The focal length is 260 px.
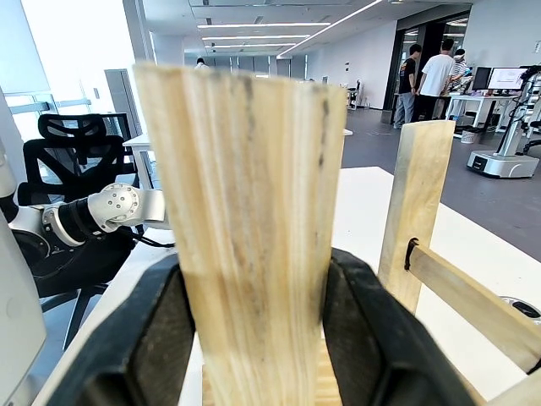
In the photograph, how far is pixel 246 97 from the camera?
0.057 meters

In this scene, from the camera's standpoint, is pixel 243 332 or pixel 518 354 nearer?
pixel 243 332

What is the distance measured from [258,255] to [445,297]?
7.33 inches

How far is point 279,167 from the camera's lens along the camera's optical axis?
0.062m

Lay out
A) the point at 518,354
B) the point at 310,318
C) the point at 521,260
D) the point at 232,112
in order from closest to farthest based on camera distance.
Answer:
the point at 232,112 → the point at 310,318 → the point at 518,354 → the point at 521,260

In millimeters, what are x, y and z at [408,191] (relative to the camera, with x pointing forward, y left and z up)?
(204, -114, 27)

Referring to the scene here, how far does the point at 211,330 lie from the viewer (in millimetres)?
79

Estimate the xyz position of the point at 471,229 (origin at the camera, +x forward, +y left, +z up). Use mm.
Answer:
(501, -402, -7)

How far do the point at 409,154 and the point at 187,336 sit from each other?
197 mm

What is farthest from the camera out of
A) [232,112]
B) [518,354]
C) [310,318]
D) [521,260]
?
[521,260]

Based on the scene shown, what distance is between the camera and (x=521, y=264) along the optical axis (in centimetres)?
40.6

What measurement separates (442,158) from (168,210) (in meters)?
0.214

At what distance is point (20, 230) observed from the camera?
1.042ft

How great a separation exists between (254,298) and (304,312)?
1.7 centimetres

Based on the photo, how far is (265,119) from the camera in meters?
0.059

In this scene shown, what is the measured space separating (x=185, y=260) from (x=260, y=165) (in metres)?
0.033

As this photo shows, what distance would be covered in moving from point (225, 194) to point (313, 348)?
2.31 inches

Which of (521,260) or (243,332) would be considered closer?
(243,332)

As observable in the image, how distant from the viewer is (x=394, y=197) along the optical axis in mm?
214

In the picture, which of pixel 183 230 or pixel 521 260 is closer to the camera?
pixel 183 230

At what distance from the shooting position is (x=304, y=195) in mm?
66

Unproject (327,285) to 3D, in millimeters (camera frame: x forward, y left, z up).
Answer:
(80, -19, -18)

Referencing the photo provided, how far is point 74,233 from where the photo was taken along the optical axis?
0.355 m
